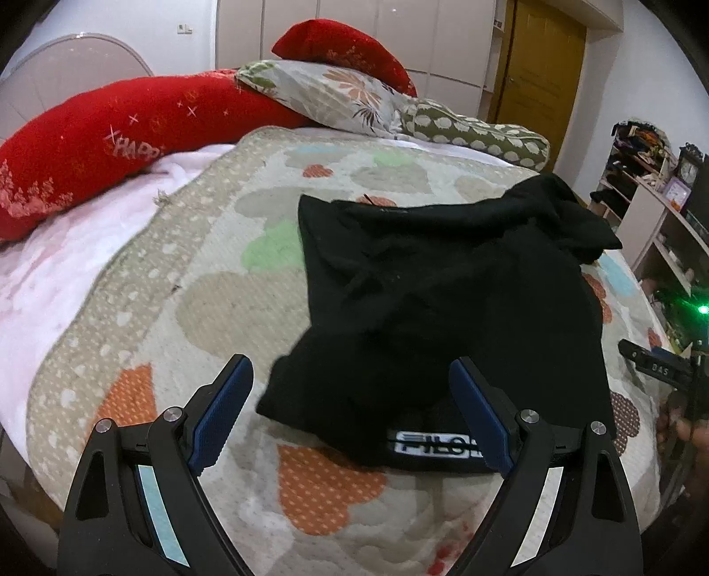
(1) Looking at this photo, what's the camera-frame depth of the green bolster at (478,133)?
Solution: 0.553m
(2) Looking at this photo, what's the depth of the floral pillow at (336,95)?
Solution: 0.510m
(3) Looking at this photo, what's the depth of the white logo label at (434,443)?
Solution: 0.130m
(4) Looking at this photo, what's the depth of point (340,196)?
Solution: 0.343m
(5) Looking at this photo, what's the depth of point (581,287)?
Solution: 0.199m
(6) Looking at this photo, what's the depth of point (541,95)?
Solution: 1.731m
